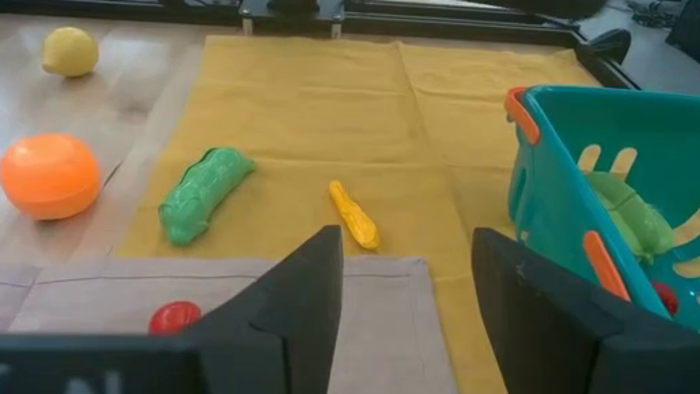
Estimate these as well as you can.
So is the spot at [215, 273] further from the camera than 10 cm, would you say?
yes

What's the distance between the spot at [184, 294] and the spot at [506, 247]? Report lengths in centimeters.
My estimate is 20.8 cm.

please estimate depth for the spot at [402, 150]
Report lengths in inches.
Roughly 14.4 in from the viewpoint.

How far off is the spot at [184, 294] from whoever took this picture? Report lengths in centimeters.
Depth: 25.2 cm.

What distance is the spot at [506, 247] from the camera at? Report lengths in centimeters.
Estimated at 9.3 cm.

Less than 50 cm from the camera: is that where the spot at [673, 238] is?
yes

